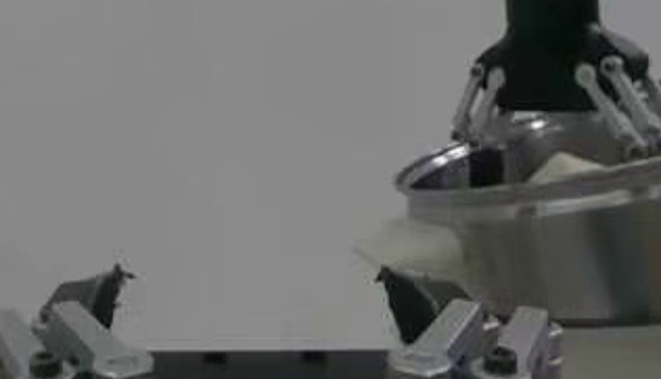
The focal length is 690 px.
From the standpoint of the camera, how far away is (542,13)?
38.8 cm

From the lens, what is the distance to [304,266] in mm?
741

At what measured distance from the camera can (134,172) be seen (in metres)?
0.676

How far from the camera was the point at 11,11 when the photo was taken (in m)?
0.619

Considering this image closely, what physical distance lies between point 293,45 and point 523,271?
16.80 inches

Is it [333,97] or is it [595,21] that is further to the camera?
[333,97]

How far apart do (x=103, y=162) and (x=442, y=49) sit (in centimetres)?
38.2

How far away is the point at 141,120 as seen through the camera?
67.1cm

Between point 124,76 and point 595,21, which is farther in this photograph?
point 124,76

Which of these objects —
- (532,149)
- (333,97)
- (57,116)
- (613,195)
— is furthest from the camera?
(333,97)

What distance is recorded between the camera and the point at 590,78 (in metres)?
0.389

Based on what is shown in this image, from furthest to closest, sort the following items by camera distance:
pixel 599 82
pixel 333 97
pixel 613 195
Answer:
pixel 333 97 → pixel 599 82 → pixel 613 195

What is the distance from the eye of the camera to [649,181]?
1.039 ft

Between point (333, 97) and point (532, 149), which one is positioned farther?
point (333, 97)

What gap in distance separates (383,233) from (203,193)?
32.6 centimetres

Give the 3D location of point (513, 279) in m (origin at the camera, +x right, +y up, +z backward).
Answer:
(0.086, -0.042, -0.358)

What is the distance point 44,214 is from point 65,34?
18.0 cm

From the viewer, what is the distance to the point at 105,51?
0.653 meters

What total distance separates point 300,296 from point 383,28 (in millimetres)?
298

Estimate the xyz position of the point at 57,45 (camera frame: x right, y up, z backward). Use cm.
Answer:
(-26.9, 14.1, -63.7)

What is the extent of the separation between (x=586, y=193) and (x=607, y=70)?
0.095m

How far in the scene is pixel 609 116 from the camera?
0.385m

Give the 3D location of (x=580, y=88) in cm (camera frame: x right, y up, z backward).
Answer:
(13.3, 5.5, -39.5)
